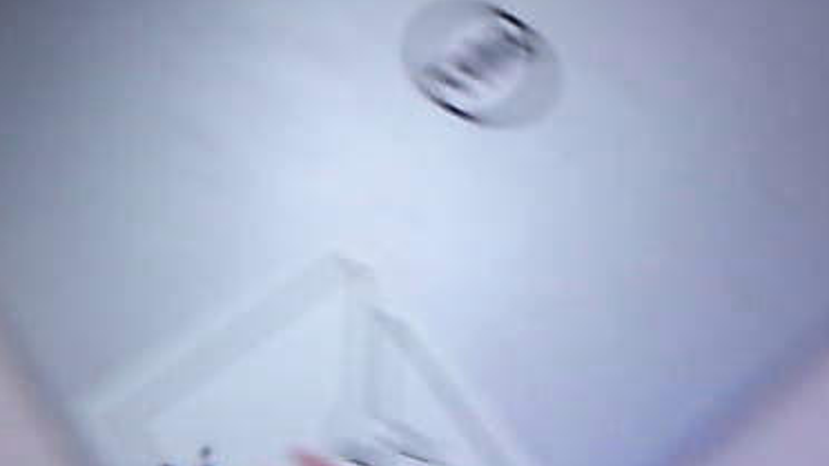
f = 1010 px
[request] Before the grasp: does the round logo @ column 473, row 54 fit within a 3.4 inches grip aperture? Answer yes or no.
[reply] yes
